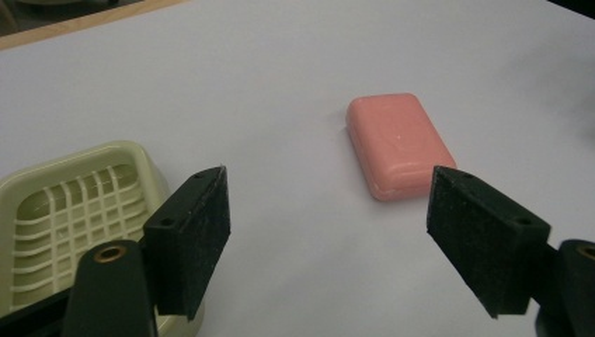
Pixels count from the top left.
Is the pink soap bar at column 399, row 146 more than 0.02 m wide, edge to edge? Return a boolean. True
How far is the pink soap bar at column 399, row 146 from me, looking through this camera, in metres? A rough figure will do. It's about 0.19 m away.
